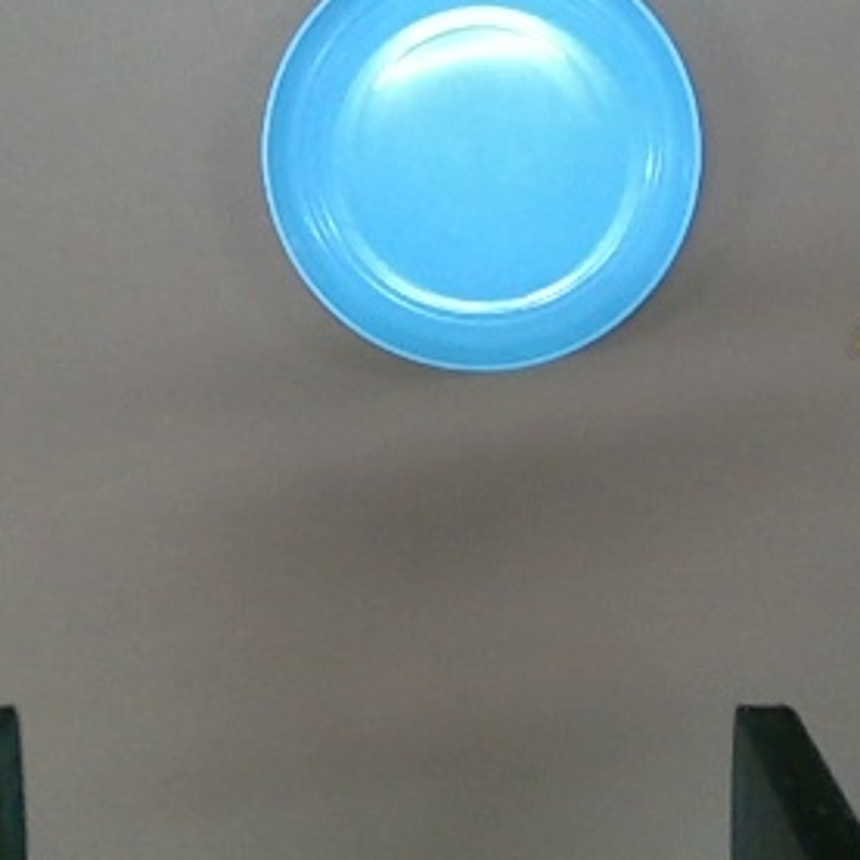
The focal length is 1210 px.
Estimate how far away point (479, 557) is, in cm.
59.8
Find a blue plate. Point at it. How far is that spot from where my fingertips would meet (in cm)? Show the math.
Where the fingertips would meet: at (381, 732), depth ≈ 16.4 cm
Blue plate: at (485, 131), depth ≈ 55.8 cm
Forward = object depth - fingertip depth = 55.8 - 16.4 = 39.4 cm
Right of the fingertips ≈ 2.4 cm
Down from the fingertips ≈ -13.0 cm
Straight-line distance = √(forward² + right² + down²) = √(39.4² + 2.4² + (-13.0)²) = 41.6 cm
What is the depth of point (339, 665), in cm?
61.0
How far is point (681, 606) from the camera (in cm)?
59.9
